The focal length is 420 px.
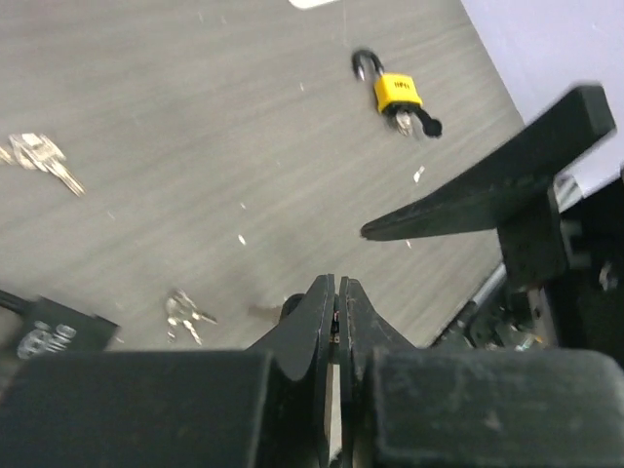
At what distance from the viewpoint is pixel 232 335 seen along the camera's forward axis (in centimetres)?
32.6

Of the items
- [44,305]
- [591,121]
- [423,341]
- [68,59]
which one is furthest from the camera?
[423,341]

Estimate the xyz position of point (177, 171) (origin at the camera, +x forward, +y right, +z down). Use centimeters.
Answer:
(33.5, -10.3, -4.9)

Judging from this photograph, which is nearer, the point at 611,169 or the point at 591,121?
the point at 591,121

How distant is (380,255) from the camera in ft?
1.382

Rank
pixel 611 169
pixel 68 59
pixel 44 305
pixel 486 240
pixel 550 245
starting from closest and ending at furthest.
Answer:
pixel 550 245 < pixel 44 305 < pixel 68 59 < pixel 486 240 < pixel 611 169

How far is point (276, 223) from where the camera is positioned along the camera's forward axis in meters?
0.369

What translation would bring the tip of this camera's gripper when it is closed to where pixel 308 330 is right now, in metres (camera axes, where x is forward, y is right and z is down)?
(-0.055, -0.008, 0.003)

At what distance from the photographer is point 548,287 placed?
0.621 ft

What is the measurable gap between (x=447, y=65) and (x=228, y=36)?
31.9 centimetres

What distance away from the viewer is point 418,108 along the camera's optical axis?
472 millimetres

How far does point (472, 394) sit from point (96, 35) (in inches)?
14.98

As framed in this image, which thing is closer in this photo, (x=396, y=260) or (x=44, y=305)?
(x=44, y=305)

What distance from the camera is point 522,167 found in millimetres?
167

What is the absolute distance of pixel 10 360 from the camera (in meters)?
0.236

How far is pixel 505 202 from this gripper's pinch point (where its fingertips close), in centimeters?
9.4

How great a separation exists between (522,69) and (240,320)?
1.958 ft

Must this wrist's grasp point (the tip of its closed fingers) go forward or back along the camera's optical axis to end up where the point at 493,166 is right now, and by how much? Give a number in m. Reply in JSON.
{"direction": "forward", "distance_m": 0.029}

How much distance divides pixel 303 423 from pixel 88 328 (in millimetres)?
245

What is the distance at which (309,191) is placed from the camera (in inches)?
15.59

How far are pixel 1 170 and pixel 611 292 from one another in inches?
13.25

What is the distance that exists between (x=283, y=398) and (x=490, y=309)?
1.585ft

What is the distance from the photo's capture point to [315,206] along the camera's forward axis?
395 mm

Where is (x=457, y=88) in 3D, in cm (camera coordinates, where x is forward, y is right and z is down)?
(56.6, 20.2, -20.1)

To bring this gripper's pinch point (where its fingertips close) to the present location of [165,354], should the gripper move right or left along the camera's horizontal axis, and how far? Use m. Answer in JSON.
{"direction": "left", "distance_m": 0.020}

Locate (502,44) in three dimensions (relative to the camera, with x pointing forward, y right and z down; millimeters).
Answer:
(641, 302, -300)

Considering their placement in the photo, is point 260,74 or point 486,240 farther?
point 486,240
